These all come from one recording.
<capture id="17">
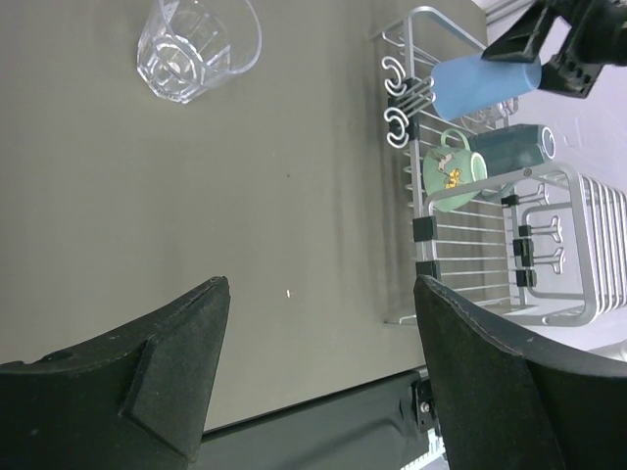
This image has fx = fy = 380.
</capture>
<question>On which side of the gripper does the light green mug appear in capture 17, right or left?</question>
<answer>right</answer>
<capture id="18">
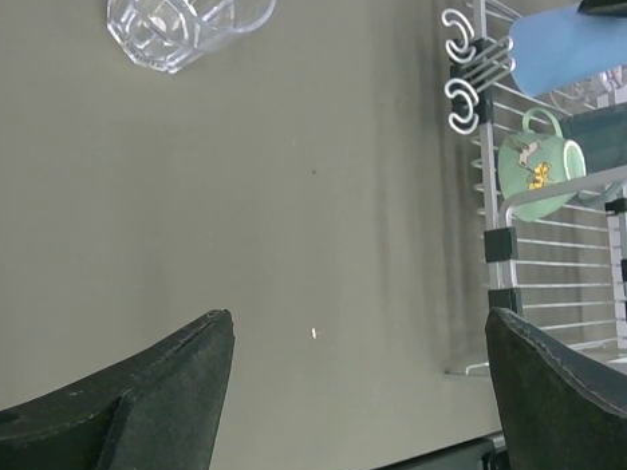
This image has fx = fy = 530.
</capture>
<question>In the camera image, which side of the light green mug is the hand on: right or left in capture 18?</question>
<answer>left</answer>
